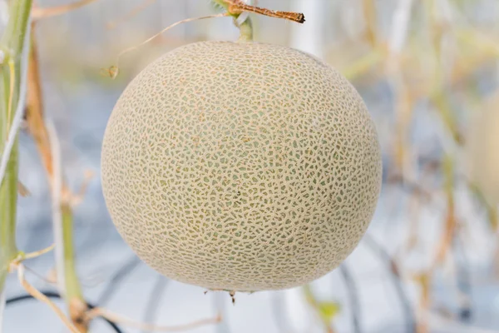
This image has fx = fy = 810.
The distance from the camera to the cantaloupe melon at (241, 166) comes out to 41.3 cm.
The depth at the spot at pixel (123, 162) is 43.3 cm.
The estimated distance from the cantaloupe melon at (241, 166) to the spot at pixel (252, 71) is 5.2 cm.
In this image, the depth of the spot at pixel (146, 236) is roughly 43.6 cm.
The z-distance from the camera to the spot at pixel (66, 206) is 59.9 cm.
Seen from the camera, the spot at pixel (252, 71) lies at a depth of 42.5 cm.
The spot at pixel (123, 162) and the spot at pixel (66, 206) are 18.2 cm apart.
